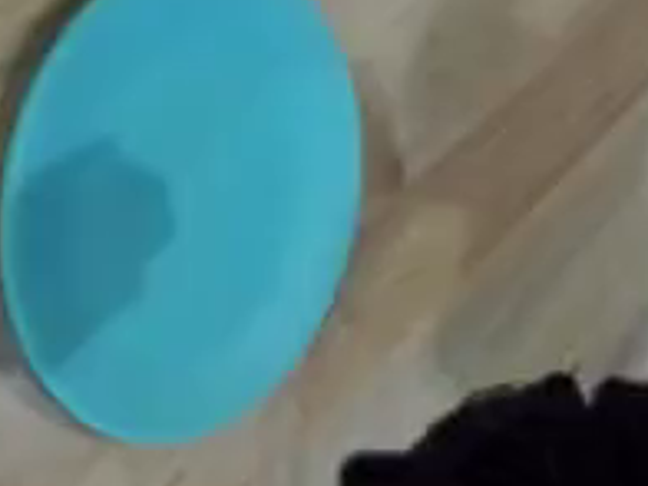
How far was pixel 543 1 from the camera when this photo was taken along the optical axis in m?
0.399

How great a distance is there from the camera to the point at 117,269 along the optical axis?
269 mm

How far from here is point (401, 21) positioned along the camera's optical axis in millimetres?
341

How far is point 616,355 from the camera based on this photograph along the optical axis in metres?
0.502

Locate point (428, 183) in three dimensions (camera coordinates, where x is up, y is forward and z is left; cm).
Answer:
(1.8, 36.6, -3.1)

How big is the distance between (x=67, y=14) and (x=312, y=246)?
9.6 cm

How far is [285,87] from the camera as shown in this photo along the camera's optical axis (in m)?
0.299

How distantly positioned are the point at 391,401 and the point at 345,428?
2.3cm

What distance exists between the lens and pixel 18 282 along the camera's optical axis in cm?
24.4

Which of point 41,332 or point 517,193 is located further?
point 517,193

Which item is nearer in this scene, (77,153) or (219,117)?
(77,153)

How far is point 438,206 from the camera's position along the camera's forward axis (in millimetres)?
374

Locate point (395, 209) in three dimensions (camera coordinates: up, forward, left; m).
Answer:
(0.010, 0.357, -0.021)

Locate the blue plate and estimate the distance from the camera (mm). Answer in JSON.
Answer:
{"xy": [180, 190], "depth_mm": 280}

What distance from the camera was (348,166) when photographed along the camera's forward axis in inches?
12.62

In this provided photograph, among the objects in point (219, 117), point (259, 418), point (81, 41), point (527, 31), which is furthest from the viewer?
point (527, 31)

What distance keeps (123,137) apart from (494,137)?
16.2cm
